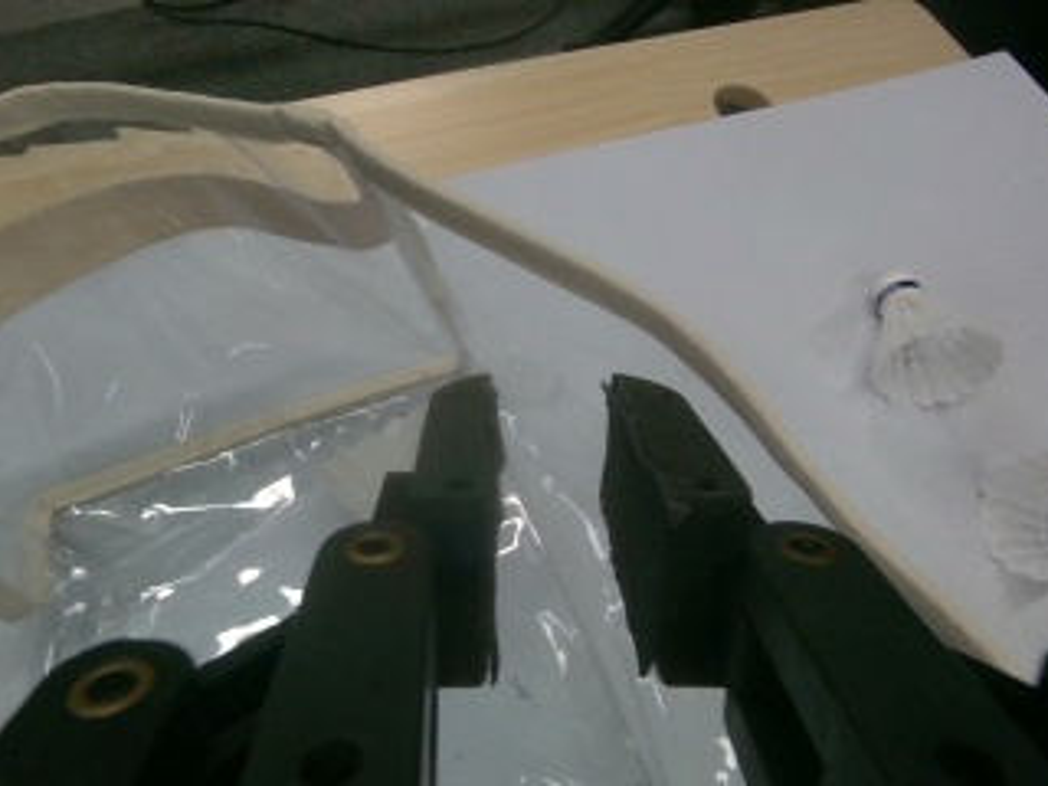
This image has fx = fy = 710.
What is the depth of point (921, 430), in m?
0.40
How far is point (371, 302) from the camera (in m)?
0.38
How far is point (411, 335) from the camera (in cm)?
37.2
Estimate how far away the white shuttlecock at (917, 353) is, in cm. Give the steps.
Actual size ≈ 5.4 cm
Edge pixels: (885, 398), (945, 316)
Apparent size = √((945 − 885)² + (398 − 316)²) = 102 px
Distance = focal length × actual size ÷ apparent size = 710 × 5.4 ÷ 102 = 37.6 cm
